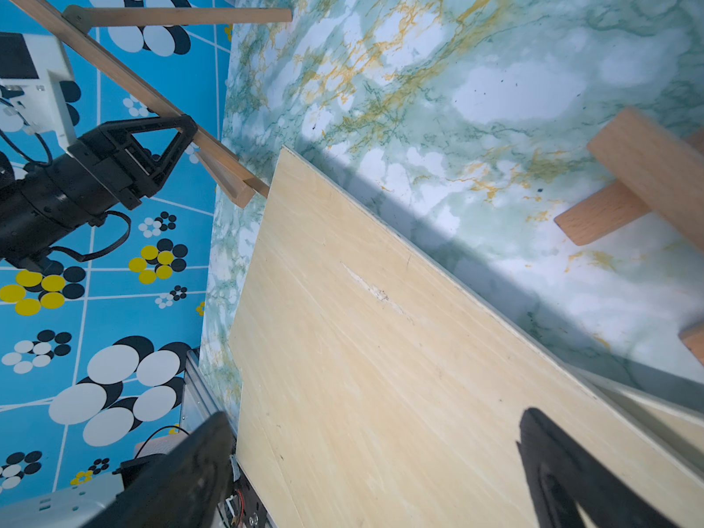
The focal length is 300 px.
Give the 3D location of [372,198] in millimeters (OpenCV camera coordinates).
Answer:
(21, -58, 276)

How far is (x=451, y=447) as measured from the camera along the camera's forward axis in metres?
0.203

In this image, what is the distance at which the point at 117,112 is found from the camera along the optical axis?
0.536 meters

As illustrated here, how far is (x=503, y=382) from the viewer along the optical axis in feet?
0.580

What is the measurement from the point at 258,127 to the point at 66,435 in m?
0.659

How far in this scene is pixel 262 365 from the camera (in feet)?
1.280

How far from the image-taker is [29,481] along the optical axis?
0.587 m

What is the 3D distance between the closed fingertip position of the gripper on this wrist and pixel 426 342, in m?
0.131

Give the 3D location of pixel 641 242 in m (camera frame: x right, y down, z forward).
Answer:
(0.148, -0.010, 0.143)

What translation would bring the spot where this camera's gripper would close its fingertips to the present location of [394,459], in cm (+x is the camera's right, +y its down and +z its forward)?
(2.9, 9.7, 14.1)

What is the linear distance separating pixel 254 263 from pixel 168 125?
179mm

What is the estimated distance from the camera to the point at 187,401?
2.214ft

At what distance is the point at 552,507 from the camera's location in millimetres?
74

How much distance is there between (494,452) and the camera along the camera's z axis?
0.183 metres

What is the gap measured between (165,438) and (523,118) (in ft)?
2.928

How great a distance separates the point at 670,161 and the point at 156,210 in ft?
2.277

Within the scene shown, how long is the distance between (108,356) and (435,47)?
736 mm

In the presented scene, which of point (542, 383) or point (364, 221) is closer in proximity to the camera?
point (542, 383)

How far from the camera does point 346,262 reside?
0.927ft

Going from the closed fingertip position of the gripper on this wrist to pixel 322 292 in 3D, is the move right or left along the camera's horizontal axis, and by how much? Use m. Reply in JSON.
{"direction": "left", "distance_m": 0.034}

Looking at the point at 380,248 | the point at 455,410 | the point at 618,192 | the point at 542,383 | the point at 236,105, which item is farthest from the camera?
the point at 236,105

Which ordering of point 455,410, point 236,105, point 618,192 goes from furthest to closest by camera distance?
point 236,105 → point 455,410 → point 618,192

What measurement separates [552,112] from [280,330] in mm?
326

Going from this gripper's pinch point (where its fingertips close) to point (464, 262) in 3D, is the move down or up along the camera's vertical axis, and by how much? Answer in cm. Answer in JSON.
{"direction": "up", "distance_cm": 5.0}

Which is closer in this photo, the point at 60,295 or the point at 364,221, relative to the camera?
the point at 364,221

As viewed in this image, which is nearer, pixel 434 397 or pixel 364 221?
pixel 434 397

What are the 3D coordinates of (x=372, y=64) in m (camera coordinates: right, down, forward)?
(0.021, -0.181, 0.281)
